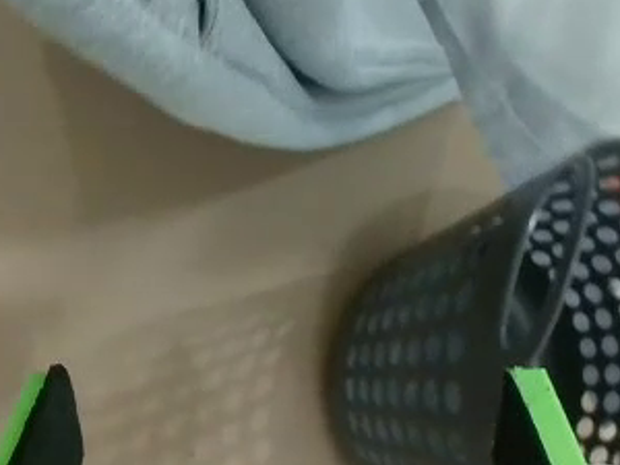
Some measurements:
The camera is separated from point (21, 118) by 42.4 centimeters.
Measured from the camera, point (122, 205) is 44.4 centimeters away.
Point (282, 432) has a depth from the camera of 46.6 centimeters.
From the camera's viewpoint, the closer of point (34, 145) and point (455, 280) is point (455, 280).
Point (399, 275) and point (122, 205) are 17.1 centimeters apart.
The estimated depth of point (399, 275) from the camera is 43.5 centimeters.
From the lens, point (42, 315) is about 41.4 centimeters away.
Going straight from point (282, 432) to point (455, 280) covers 17.8 centimeters.
